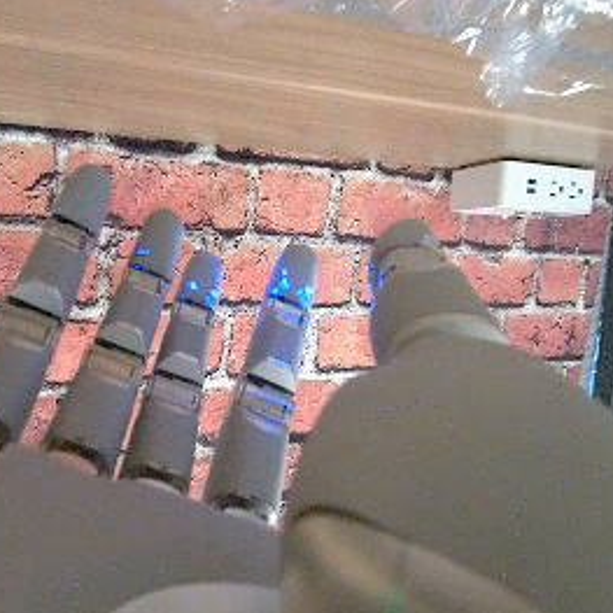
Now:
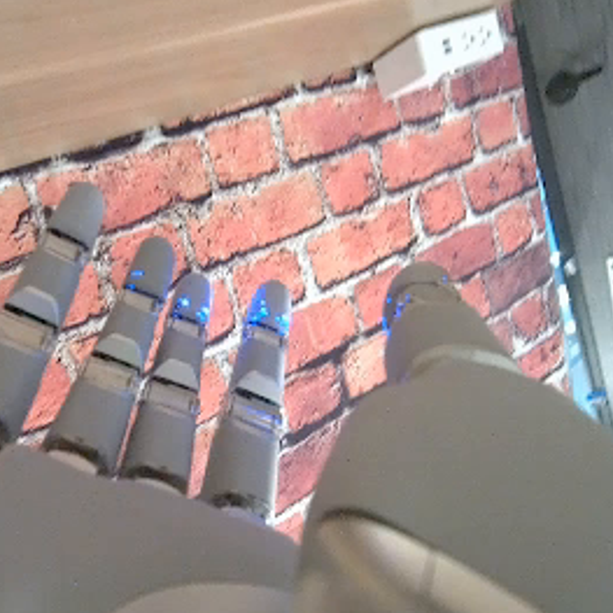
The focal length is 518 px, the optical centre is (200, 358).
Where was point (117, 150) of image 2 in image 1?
[164, 151]
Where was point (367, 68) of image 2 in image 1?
[445, 174]
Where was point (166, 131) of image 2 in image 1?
[221, 153]
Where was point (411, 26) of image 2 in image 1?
[501, 153]
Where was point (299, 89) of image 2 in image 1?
[372, 167]
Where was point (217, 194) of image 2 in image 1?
[250, 235]
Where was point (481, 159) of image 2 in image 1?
[532, 309]
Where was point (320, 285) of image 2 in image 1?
[318, 365]
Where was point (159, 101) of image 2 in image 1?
[224, 124]
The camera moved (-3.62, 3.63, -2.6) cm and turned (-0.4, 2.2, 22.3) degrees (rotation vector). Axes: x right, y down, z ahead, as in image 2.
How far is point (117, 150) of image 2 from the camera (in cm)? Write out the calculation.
Same point in image 1: (164, 151)
Lens distortion: small, but non-square pixels can throw off triangulation
Estimated depth ~ 50.3 cm
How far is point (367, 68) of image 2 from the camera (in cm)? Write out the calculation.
Same point in image 1: (445, 174)
Lens distortion: small, but non-square pixels can throw off triangulation
Estimated depth ~ 63.6 cm
